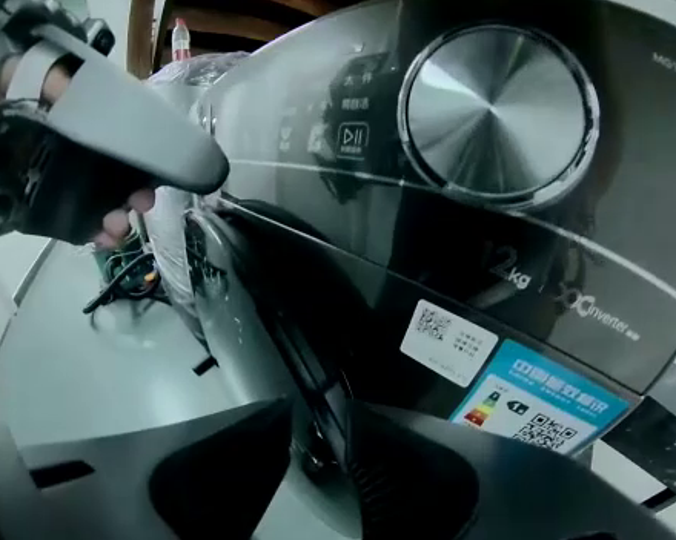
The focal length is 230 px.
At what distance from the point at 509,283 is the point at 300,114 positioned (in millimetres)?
137

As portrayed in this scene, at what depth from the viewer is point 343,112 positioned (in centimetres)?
10.6

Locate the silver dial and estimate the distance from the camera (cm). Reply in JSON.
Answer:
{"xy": [497, 115], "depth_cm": 5.5}

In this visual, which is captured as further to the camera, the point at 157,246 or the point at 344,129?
the point at 157,246

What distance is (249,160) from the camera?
173mm

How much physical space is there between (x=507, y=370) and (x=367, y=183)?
0.104 m

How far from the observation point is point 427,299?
0.102 metres

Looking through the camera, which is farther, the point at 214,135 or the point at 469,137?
the point at 214,135

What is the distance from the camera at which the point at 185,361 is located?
2.669 feet

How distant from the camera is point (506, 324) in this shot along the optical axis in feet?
0.266

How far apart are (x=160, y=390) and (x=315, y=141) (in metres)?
1.029

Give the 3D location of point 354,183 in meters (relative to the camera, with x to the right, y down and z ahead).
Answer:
(0.008, -0.043, 0.113)

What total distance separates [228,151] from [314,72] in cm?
12.8

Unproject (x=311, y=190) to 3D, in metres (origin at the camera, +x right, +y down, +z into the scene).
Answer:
(-0.015, -0.047, 0.134)

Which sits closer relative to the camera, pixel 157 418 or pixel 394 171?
pixel 394 171

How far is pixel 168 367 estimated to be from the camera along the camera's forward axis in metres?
0.774

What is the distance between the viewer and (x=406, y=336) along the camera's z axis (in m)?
0.114

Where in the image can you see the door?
(281, 299)

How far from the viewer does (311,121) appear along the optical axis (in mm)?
121
